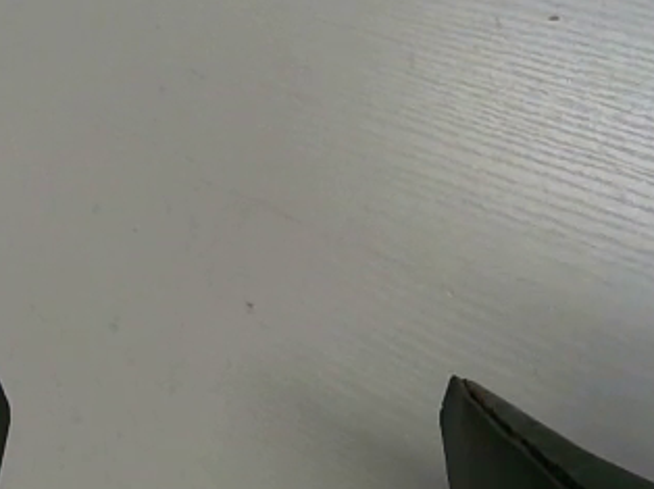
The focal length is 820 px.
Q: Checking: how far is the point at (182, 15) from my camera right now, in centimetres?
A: Estimated at 35.4 centimetres.
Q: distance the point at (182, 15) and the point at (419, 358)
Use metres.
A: 0.177 metres or so.
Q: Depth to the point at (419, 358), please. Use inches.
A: Roughly 12.2 inches.
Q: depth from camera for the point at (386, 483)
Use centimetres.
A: It's about 31.4 centimetres away.
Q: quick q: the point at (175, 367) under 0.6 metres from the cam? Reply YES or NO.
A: YES
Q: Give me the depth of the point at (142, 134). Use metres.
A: Looks like 0.360 metres.
